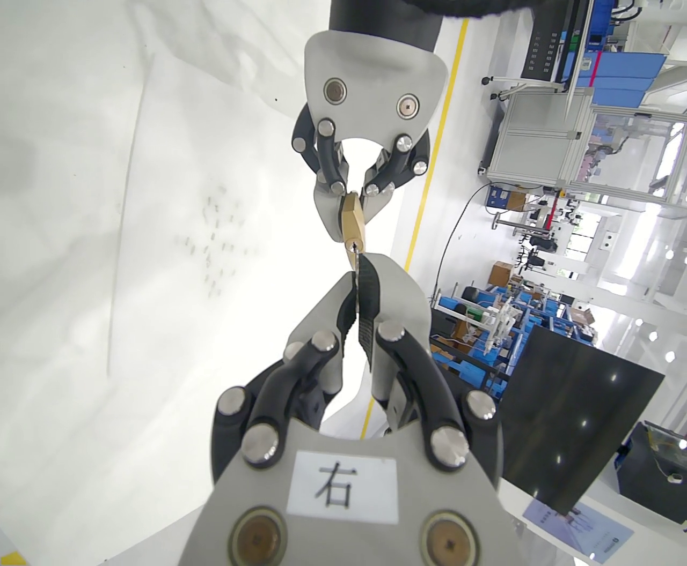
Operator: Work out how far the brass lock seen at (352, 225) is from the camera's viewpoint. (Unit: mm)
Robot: 157 mm
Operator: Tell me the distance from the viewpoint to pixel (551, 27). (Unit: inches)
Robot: 82.9 in
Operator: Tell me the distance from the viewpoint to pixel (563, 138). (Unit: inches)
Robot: 94.7 in
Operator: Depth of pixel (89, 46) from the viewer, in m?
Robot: 0.158 m
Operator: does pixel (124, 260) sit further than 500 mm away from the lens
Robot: no
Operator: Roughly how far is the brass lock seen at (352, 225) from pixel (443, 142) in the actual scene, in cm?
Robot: 242.8 cm
